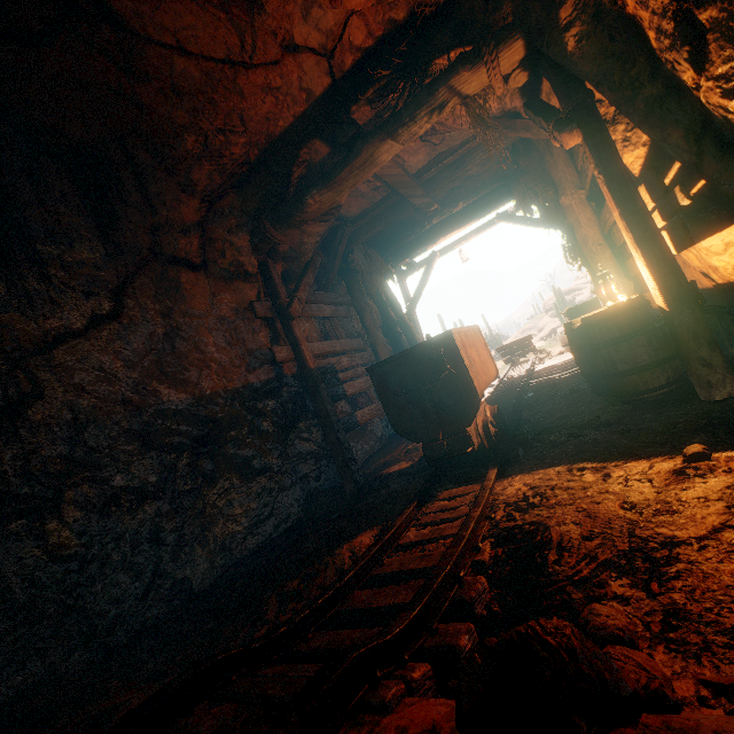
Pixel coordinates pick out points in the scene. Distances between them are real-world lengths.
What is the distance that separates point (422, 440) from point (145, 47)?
13.7ft

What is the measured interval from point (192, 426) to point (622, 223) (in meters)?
5.07

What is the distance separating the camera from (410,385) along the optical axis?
12.4ft

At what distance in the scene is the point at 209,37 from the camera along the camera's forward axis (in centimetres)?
304

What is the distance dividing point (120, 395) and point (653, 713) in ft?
14.3

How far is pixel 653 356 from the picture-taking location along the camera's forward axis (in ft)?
11.8

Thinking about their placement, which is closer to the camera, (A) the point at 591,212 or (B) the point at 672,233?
(B) the point at 672,233

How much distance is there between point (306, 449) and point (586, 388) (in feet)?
14.1

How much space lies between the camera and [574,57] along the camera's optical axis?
3.23 meters

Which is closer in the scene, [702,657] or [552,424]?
[702,657]

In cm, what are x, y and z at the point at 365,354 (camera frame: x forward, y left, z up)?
(738, 3, 24)

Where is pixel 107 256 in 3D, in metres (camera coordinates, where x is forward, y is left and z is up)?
(4.00, 2.83, 1.21)

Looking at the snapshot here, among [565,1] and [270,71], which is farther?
[270,71]

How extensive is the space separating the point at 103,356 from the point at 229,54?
3.05 meters

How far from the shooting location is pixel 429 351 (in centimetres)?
356

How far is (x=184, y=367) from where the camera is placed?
4.46m

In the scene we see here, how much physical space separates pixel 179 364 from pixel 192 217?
1.74 m

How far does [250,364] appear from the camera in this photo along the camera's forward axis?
208 inches

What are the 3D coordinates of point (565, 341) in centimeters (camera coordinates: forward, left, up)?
(996, -540, 70)

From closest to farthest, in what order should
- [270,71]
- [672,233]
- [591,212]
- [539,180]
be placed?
[672,233], [270,71], [591,212], [539,180]

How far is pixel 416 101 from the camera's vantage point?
387 cm

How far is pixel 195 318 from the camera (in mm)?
4625

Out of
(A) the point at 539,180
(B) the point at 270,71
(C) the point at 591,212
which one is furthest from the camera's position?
(A) the point at 539,180
